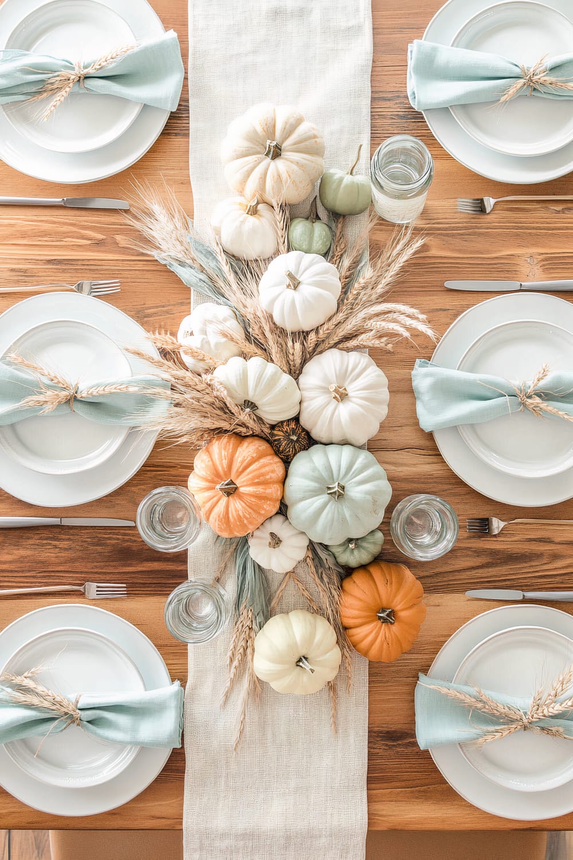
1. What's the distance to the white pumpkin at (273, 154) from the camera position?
982 mm
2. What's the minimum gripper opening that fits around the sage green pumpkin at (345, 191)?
66 mm
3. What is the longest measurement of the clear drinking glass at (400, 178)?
114 mm
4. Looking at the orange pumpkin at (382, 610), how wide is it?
123 mm
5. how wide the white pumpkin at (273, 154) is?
128 mm
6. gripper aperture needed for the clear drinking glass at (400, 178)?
78 mm
